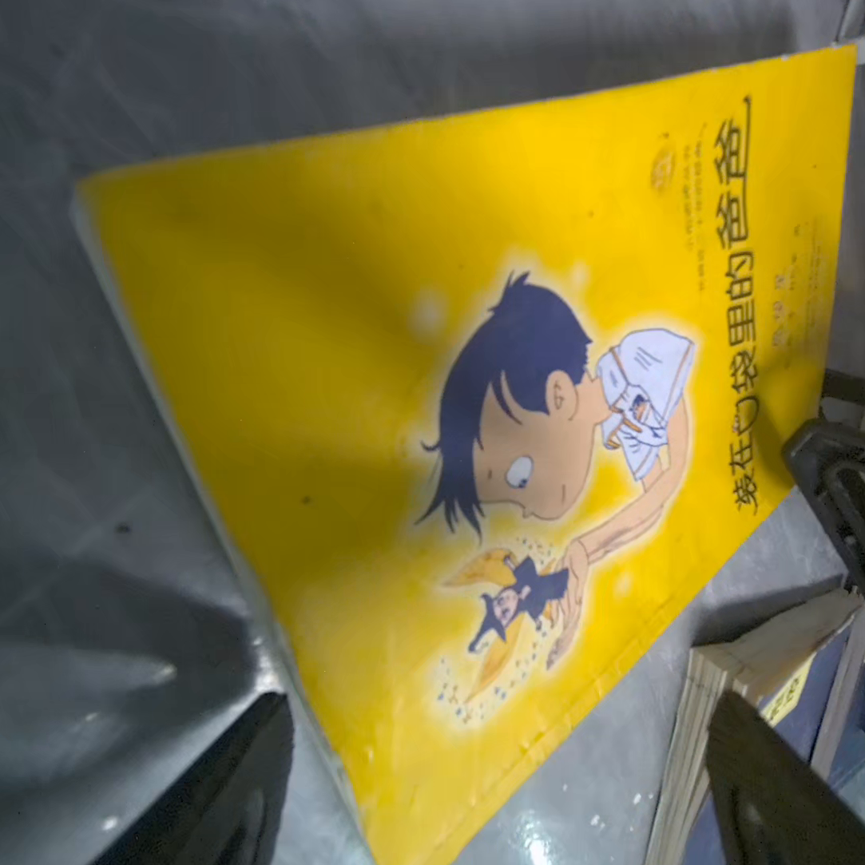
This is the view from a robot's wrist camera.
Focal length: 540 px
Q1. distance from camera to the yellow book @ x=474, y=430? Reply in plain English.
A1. From where the picture was taken, the yellow book @ x=474, y=430 is about 0.100 metres away.

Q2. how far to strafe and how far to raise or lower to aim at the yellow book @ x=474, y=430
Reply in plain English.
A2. The end effector points straight at the yellow book @ x=474, y=430 after shifting 0.005 metres left and 0.041 metres up.

